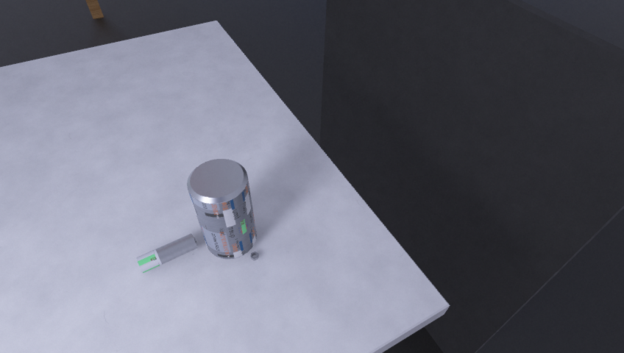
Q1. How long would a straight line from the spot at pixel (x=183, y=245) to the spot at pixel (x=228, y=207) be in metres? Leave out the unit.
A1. 0.112

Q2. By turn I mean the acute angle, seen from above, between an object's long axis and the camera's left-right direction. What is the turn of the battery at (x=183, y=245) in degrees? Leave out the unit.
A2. 32

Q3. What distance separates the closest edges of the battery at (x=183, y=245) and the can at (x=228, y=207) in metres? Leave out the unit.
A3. 0.011

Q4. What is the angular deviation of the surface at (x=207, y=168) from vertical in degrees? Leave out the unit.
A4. 90

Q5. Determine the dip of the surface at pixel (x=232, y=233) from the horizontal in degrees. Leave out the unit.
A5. 90

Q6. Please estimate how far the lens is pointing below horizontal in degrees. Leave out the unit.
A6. 48

